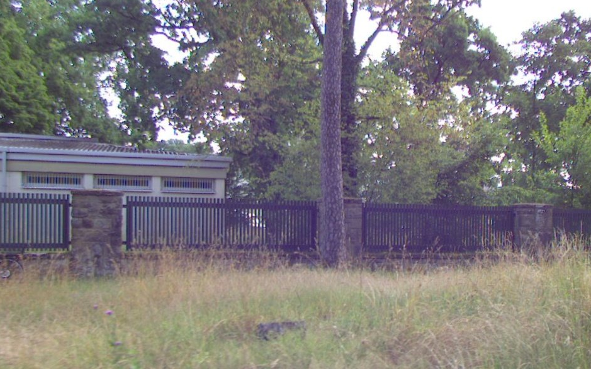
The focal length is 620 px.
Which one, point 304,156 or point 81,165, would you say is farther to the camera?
point 81,165

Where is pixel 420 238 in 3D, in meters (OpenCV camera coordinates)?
(3.53, 1.46, 17.27)

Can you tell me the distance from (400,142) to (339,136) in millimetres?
1951

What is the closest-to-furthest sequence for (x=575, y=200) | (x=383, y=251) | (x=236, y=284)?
(x=236, y=284) < (x=383, y=251) < (x=575, y=200)

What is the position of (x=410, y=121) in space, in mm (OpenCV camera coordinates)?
(3707, -1923, 19865)

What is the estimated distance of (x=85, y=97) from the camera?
45.8 m

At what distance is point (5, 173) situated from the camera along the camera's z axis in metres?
22.9

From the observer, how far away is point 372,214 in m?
17.0

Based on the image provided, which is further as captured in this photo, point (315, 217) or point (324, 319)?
point (315, 217)

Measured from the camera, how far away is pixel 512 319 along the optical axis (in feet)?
19.4

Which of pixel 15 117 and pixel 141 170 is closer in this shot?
pixel 141 170

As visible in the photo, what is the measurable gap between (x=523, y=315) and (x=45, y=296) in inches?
268

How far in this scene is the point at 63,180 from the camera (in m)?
26.9

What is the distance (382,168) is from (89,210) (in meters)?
9.95

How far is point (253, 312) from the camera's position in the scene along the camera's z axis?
248 inches

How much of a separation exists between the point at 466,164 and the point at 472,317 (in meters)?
14.2

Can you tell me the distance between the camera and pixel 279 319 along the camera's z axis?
6.33 metres

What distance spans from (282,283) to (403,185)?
14.8 metres

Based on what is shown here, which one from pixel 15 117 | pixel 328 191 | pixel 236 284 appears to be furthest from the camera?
pixel 15 117

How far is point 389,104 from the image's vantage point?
1950 cm

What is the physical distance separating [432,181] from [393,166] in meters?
2.05

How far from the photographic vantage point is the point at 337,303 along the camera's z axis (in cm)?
769

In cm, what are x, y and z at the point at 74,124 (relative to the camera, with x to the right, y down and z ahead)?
(-1635, -426, 4852)
